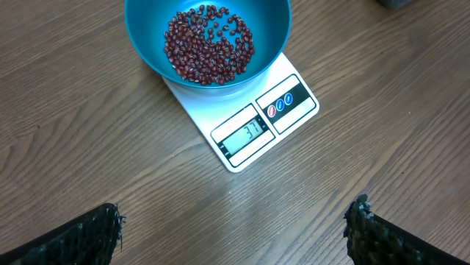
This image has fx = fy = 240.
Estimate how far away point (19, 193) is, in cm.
28.7
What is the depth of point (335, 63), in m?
0.353
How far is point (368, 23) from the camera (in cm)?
37.0
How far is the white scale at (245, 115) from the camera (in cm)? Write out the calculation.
True size: about 15.1 cm
Edges: (198, 127), (290, 62)
Size in pixels = sqrt((290 - 198)^2 + (127 - 62)^2) = 113 px
Depth = focal length * true size / size in pixels = 240 * 15.1 / 113 = 32.1 cm
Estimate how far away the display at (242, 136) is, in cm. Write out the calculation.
True size: about 5.1 cm
Edges: (227, 148), (259, 125)
Size in pixels = sqrt((259 - 227)^2 + (148 - 125)^2) = 39 px
Depth = focal length * true size / size in pixels = 240 * 5.1 / 39 = 31.4 cm
